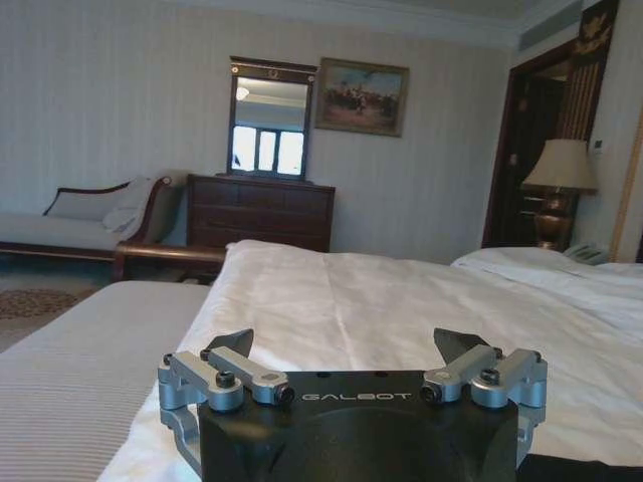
Operator: What's farther from the viewpoint: the point at [173, 74] or the point at [42, 342]?
Robot: the point at [173, 74]
Operator: Which of these two is further from the camera: the point at [597, 36], the point at [201, 114]?
Robot: the point at [201, 114]
Operator: Distance of the point at [417, 63] from the lens?
Robot: 3.54 m
Operator: Estimate depth: the point at [311, 246].
Robot: 3.23 m
Operator: Tell me how far it is between the point at [42, 342] and the point at [597, 36].
Robot: 3.38 m
Operator: The point at [135, 168] — depth?
Robot: 3.44 m
